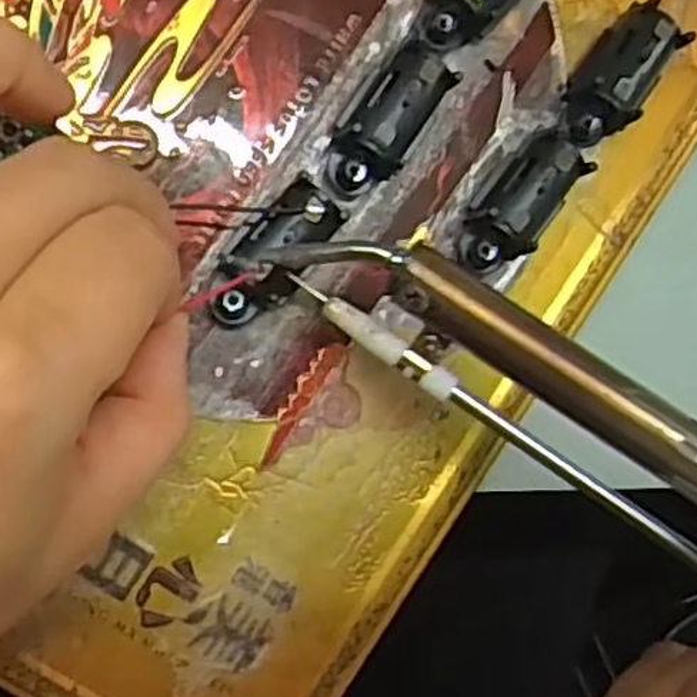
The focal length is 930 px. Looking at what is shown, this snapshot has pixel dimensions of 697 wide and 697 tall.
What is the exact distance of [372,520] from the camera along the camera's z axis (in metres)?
0.219

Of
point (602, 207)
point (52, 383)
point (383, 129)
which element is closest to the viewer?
point (52, 383)

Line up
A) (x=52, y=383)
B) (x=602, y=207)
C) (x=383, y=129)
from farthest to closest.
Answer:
(x=602, y=207) > (x=383, y=129) > (x=52, y=383)

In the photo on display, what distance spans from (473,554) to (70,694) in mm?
228

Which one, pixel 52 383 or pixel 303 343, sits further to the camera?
pixel 303 343

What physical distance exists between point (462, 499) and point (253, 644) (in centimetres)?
6.0

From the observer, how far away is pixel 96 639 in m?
0.201

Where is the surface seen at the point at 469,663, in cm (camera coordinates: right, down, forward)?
(5.2, 13.5, 39.8)

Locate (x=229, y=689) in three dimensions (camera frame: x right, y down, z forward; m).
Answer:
(-0.027, 0.078, 0.208)

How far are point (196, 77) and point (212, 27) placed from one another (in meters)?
0.012

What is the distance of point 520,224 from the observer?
21.5cm

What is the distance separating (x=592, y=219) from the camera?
0.234 metres

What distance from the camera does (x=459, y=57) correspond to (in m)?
0.224

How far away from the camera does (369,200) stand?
0.217m

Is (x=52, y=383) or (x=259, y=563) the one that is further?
(x=259, y=563)

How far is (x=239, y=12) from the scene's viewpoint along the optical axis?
0.685 ft

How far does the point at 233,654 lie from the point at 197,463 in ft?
0.146

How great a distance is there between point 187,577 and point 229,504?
0.73 inches

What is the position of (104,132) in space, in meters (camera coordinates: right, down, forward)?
(-0.053, -0.047, 0.201)

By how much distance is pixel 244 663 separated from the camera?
209 millimetres

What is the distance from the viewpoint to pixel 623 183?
0.776 feet

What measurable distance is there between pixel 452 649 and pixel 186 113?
27.9 centimetres

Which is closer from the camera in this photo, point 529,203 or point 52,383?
point 52,383
